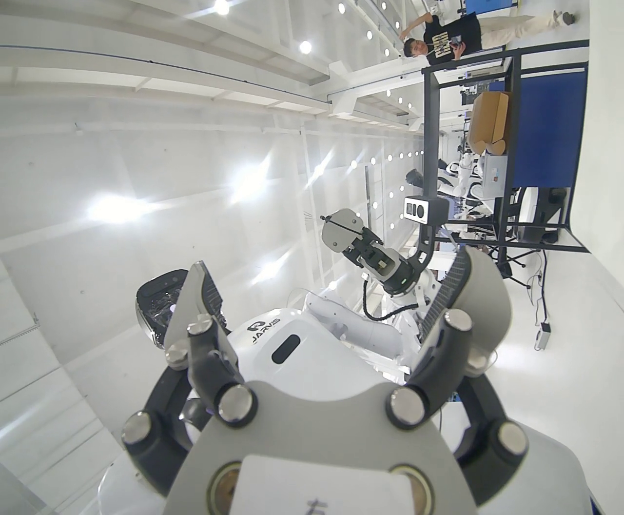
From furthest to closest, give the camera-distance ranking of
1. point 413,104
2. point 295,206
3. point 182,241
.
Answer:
point 413,104 > point 295,206 > point 182,241

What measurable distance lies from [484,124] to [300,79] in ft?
13.901

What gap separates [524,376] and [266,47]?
509.7 centimetres

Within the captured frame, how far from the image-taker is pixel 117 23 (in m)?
2.043

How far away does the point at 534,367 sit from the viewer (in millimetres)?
2137

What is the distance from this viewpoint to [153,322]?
0.517 metres

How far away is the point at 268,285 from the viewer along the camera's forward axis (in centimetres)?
426.6

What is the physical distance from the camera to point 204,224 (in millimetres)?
3343

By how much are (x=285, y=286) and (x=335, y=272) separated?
139.3 centimetres

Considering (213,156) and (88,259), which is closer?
(88,259)

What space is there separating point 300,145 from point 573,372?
14.835ft

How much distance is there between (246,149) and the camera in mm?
3630

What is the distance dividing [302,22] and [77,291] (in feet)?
16.248

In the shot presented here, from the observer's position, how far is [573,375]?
152.3 centimetres

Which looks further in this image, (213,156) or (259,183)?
(259,183)

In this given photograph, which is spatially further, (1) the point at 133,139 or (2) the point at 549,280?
(1) the point at 133,139

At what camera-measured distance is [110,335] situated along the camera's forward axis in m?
2.693

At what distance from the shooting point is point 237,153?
138.82 inches

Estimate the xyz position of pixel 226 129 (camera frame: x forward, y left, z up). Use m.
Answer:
(3.345, 1.440, 1.709)

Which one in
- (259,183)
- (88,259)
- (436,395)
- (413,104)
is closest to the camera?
(436,395)

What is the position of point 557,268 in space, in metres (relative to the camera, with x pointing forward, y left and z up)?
(2.062, -2.094, -0.207)

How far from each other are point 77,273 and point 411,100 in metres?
7.541

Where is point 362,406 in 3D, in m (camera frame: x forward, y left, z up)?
(0.057, -0.009, -0.040)
